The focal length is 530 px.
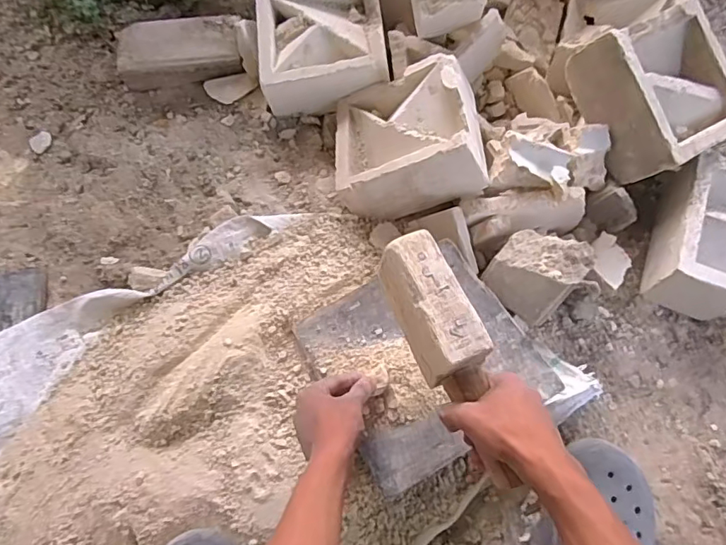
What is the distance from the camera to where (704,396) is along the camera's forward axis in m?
0.700

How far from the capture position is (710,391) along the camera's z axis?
0.702m

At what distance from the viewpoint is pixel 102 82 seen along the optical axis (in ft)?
3.049

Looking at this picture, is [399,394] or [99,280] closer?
[399,394]

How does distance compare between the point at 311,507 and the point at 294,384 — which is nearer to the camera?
the point at 311,507

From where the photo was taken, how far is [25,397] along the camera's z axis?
2.273ft

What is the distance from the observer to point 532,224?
0.757 metres

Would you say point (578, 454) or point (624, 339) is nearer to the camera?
point (578, 454)

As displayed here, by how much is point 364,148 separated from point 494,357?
372 millimetres

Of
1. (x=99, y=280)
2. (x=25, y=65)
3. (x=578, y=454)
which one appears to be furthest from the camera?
(x=25, y=65)

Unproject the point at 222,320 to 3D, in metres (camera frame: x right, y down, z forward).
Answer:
(-0.185, 0.063, 0.698)

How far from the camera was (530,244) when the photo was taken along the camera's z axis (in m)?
0.706

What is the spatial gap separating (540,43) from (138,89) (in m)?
0.706

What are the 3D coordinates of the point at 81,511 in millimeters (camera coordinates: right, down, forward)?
(-325, 276, 609)

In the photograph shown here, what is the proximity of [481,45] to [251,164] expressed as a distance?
409 millimetres

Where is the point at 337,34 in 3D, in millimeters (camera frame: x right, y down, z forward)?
(-40, -370, 822)

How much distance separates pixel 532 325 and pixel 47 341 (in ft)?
2.214

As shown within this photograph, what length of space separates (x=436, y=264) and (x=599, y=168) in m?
0.383

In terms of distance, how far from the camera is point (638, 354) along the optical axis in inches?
28.55

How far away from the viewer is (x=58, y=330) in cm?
74.9

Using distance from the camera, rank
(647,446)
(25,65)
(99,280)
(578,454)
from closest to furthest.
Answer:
1. (578,454)
2. (647,446)
3. (99,280)
4. (25,65)

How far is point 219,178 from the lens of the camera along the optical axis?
83.5 cm

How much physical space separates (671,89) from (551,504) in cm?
58.2
